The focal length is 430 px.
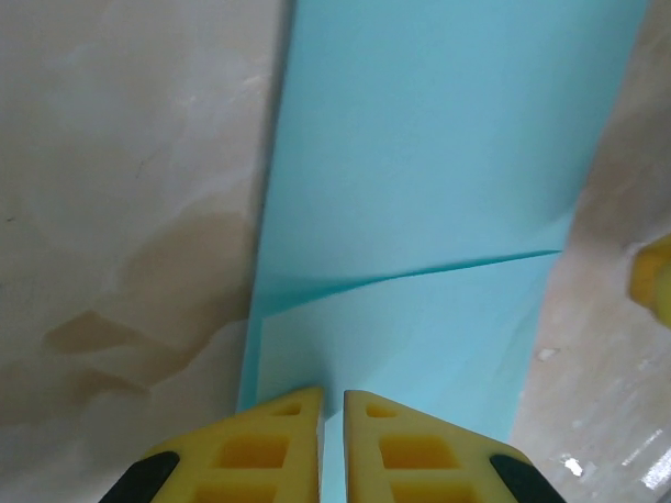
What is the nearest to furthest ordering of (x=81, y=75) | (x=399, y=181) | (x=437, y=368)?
(x=81, y=75), (x=399, y=181), (x=437, y=368)

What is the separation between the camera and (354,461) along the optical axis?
6.4 cm

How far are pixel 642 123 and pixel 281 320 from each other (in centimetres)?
13.1

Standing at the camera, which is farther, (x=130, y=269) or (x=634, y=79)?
(x=634, y=79)

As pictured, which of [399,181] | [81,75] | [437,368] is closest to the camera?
[81,75]

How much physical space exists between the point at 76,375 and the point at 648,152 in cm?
17.5

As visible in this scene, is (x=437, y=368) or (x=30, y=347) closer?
(x=30, y=347)

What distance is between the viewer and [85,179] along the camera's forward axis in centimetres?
6.7

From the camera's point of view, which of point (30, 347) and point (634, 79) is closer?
point (30, 347)

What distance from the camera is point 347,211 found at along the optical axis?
9.3cm

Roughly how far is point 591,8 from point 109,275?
128mm

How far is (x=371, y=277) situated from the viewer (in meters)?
0.102

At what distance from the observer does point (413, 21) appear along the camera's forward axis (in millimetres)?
86

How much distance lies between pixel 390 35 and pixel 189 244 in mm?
56

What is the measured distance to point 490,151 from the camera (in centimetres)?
10.8

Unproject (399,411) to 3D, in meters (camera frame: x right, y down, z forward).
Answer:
(0.012, 0.030, 0.080)

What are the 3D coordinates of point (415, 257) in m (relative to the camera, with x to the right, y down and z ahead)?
(0.020, 0.002, 0.106)

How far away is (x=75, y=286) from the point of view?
7.1 centimetres

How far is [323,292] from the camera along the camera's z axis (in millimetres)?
96

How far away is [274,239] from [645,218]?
144mm

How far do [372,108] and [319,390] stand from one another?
59 millimetres

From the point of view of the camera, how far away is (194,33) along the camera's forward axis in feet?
0.224

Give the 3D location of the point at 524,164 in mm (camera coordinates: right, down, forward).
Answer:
(51, -23, 116)
